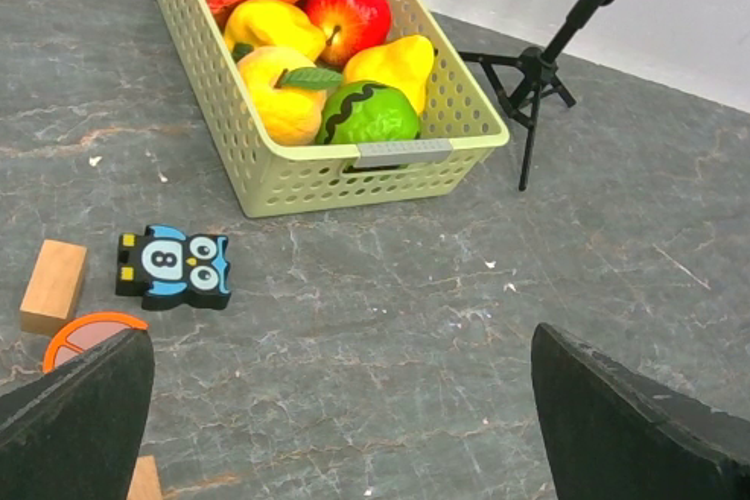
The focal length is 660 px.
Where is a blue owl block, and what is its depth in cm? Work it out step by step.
Pixel: (174, 268)
Edges: (119, 267), (228, 267)
Span in the image = 228 - 119 = 109 px
Actual span ≈ 6.7 cm
Distance = focal length * actual span / span in the image = 660 * 6.7 / 109 = 40.6 cm
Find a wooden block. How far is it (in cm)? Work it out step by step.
Pixel: (49, 306)
Edges: (41, 332), (66, 243)
Span in the image = sqrt((66 - 41)^2 + (332 - 243)^2) = 92 px
Actual span ≈ 5.3 cm
Distance = focal length * actual span / span in the image = 660 * 5.3 / 92 = 38.0 cm
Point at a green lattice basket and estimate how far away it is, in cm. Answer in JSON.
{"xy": [317, 177], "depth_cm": 45.7}
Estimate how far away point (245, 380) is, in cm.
40.5
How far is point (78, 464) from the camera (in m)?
0.106
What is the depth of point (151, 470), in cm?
33.1
